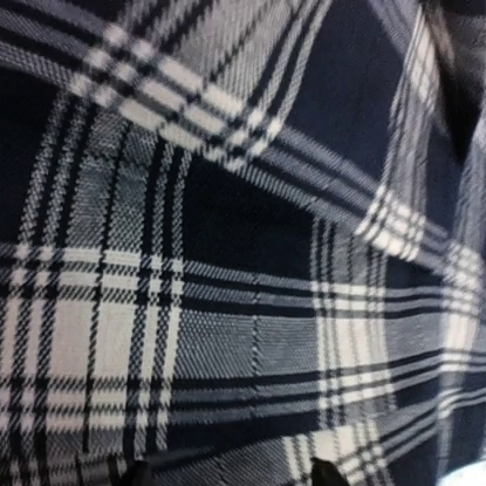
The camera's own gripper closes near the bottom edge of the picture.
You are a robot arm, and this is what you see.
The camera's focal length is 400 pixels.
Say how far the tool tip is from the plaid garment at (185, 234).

6.4 centimetres.

